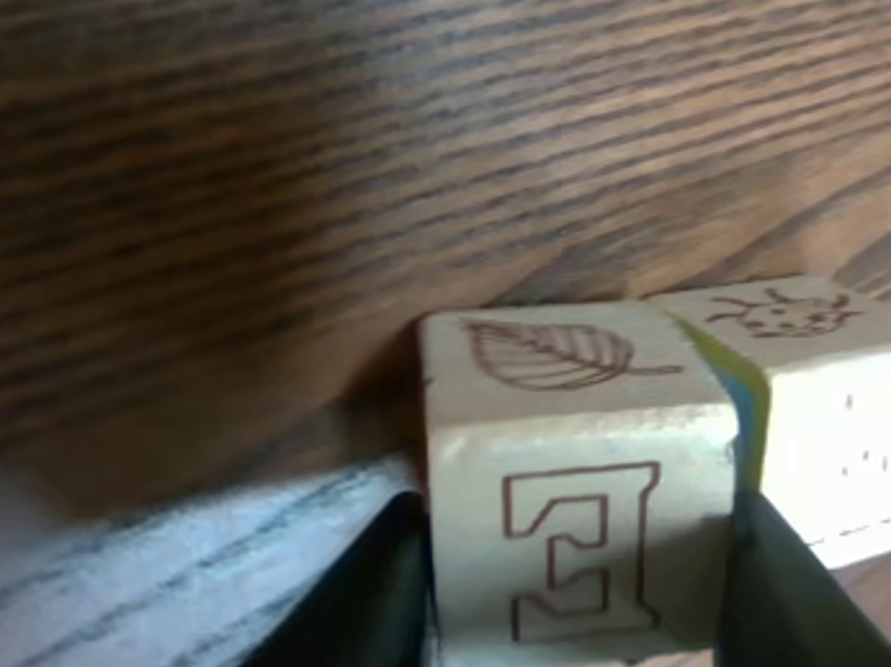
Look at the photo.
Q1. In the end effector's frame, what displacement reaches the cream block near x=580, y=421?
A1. Should be 3 millimeters to the right, 21 millimeters up and 6 millimeters back.

